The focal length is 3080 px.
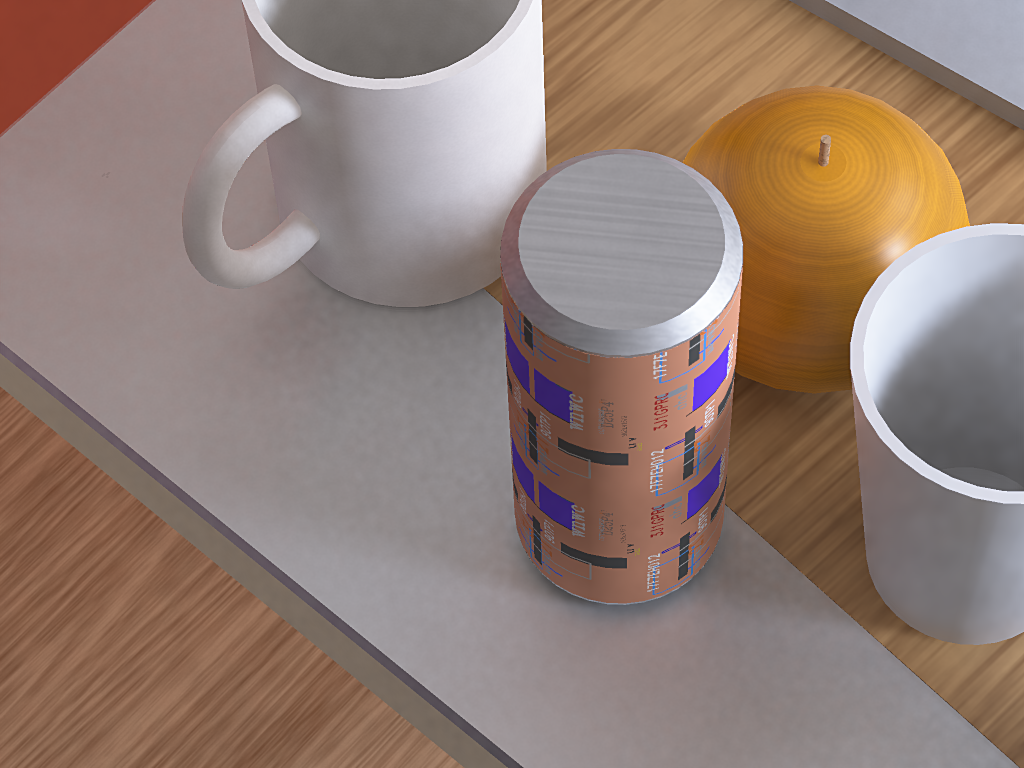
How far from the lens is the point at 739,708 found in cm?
76.1

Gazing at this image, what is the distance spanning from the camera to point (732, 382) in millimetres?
712

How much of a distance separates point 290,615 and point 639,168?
0.599 ft

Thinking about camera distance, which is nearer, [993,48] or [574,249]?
[574,249]

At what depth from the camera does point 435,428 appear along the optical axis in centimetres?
80.1

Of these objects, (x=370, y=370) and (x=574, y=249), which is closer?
(x=574, y=249)

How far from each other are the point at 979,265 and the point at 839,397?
0.093 m

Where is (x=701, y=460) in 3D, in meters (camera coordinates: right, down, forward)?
(0.044, 0.018, 0.719)

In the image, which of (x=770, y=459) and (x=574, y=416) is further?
(x=770, y=459)

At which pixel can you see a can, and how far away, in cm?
(620, 370), 66.6 cm

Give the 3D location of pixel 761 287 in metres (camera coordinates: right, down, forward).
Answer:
(0.061, -0.023, 0.750)

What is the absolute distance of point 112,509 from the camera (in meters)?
1.625

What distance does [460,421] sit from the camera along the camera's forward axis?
0.802 meters

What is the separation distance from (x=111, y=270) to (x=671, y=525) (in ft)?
0.599

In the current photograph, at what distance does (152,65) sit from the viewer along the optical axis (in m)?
0.859

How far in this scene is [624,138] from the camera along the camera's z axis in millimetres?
843

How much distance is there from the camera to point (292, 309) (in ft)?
2.689

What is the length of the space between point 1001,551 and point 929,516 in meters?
0.020
